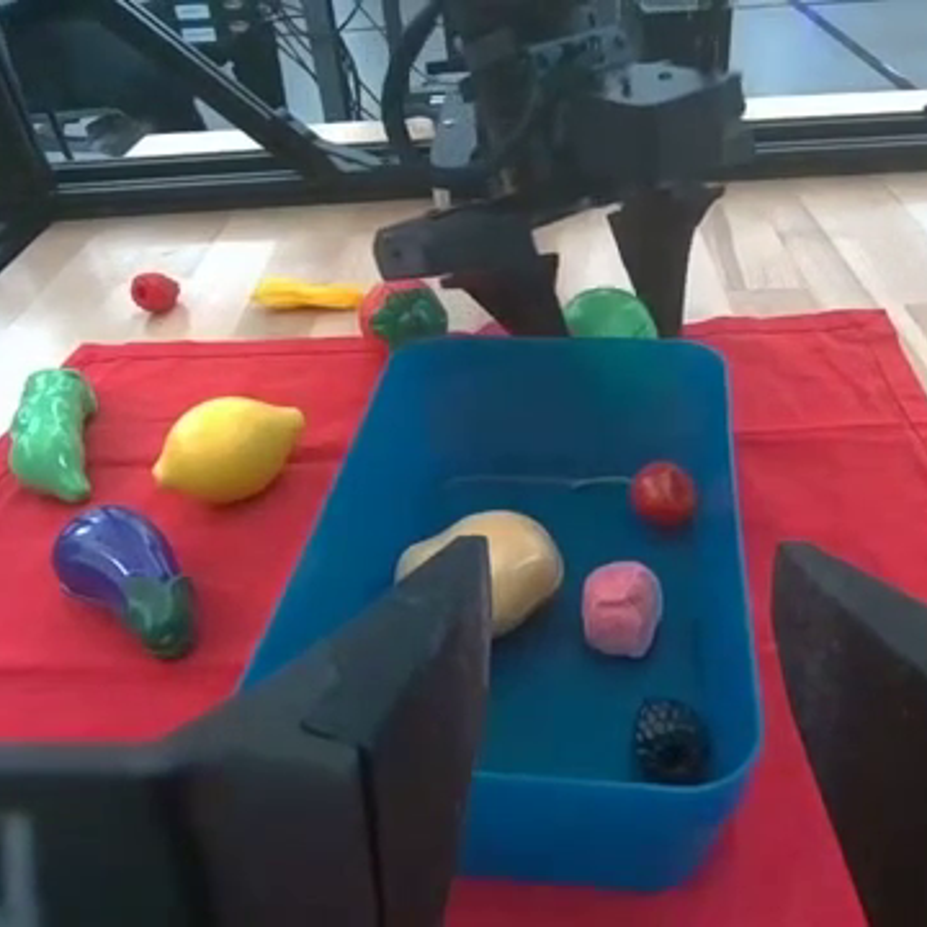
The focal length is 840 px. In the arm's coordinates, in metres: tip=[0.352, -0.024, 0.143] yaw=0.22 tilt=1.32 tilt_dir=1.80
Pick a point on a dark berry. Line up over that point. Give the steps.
Dark berry: pixel (670, 737)
Spot straight below the gripper: below the image
Offset right in the image ≈ 0.019 m
Offset up in the image ≈ 0.075 m
Image right, in the arm's axes = (cos(yaw), sin(yaw)) = (cos(0.22), sin(0.22)) = (0.976, 0.218)
Image up, in the arm's axes = (-sin(yaw), cos(yaw)) = (-0.218, 0.976)
Move = offset right × image right + offset up × image up = 0.019 × (0.976, 0.218) + 0.075 × (-0.218, 0.976) = (0.002, 0.077) m
Target = tip + move = (0.352, -0.024) + (0.002, 0.077) = (0.354, 0.053) m
Distance to move = √(0.002² + 0.077²) = 0.077 m
Lined up to begin with (within 0.02 m)? 0.077 ≥ 0.02, so no
